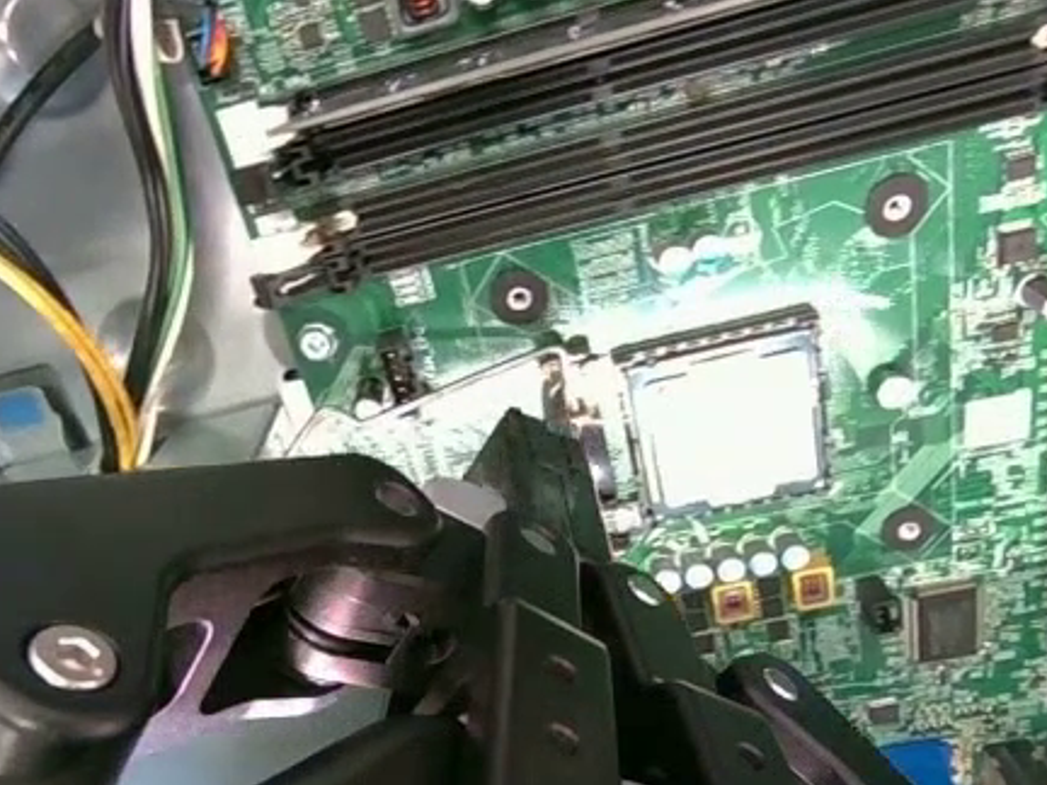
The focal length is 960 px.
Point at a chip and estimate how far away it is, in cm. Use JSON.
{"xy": [943, 621], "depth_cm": 23.4}
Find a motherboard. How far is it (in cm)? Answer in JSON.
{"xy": [827, 241], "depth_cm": 19.0}
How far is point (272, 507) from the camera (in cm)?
10.2
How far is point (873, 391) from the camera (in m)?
0.204
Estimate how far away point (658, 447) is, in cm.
20.7
